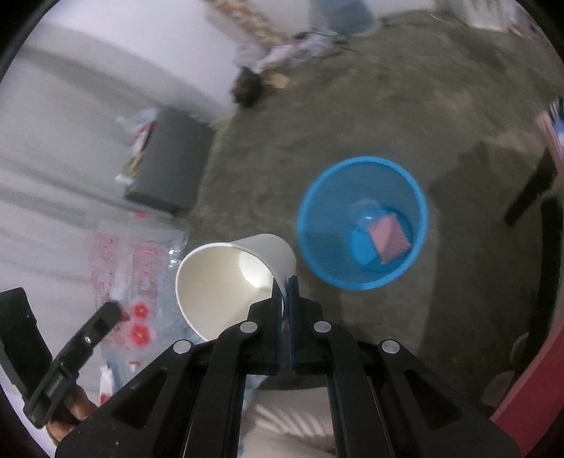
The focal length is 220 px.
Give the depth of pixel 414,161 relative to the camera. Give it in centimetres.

51.0 cm

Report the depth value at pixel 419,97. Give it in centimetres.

51.4 cm

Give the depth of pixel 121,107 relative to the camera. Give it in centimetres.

92.2 cm

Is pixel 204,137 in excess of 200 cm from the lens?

no

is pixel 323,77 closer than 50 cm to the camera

no

